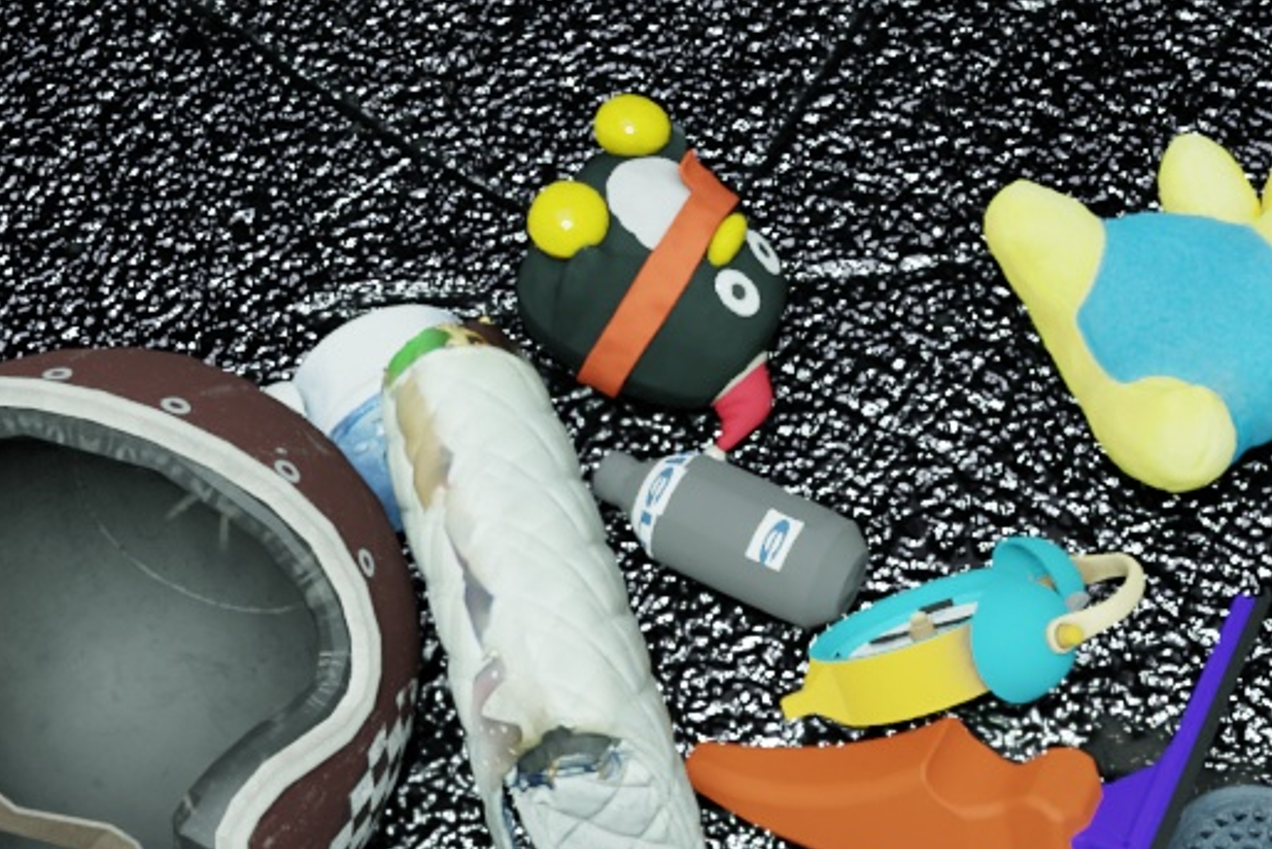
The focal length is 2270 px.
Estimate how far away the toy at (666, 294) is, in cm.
89.7
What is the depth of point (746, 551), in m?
0.85
